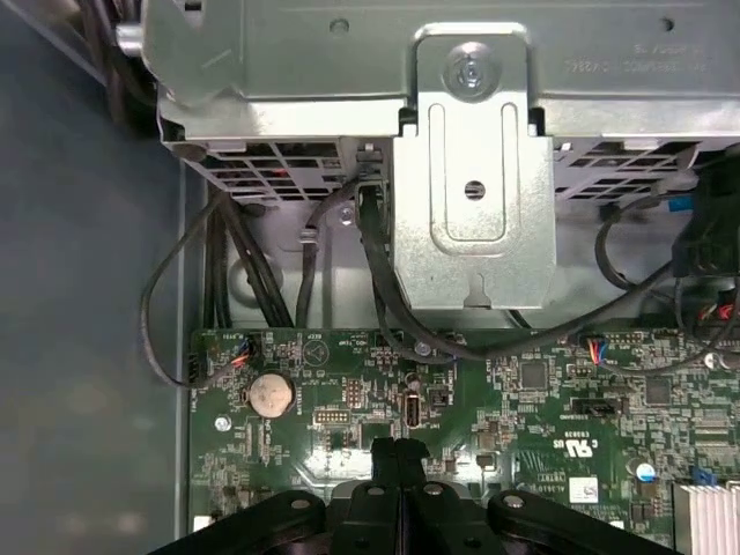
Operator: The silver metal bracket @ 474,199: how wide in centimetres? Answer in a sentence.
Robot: The physical width of the silver metal bracket @ 474,199 comes out to 4.8 centimetres.
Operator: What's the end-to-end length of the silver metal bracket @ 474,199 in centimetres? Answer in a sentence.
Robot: Measured end to end, the silver metal bracket @ 474,199 is approximately 8.5 centimetres.
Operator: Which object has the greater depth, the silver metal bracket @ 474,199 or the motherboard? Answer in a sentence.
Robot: Of the pair the silver metal bracket @ 474,199 and the motherboard, the one farther out is the motherboard.
